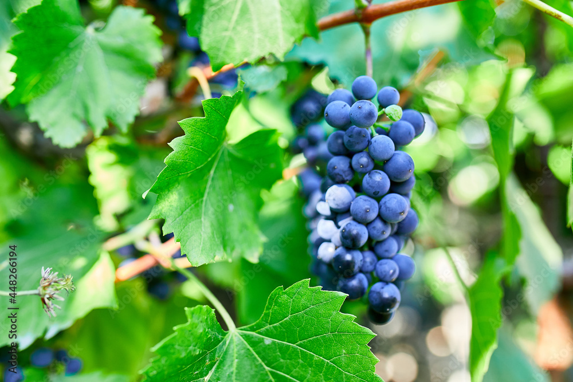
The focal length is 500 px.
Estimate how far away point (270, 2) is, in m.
0.280
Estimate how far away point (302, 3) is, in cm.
28.3
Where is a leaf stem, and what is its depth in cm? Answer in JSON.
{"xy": [208, 296], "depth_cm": 28.4}
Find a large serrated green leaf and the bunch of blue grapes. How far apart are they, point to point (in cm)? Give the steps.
Large serrated green leaf: at (216, 186), depth ≈ 27.7 cm
Bunch of blue grapes: at (364, 197), depth ≈ 25.8 cm
Difference in the image plane ≈ 7.9 cm
Depth difference = 27.7 - 25.8 = 1.9 cm
Distance = √(difference in the image plane² + depth difference²) = √(7.9² + 1.9²) = 8.1 cm
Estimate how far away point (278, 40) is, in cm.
28.2
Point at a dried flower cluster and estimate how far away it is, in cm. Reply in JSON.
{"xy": [53, 289], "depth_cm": 26.2}
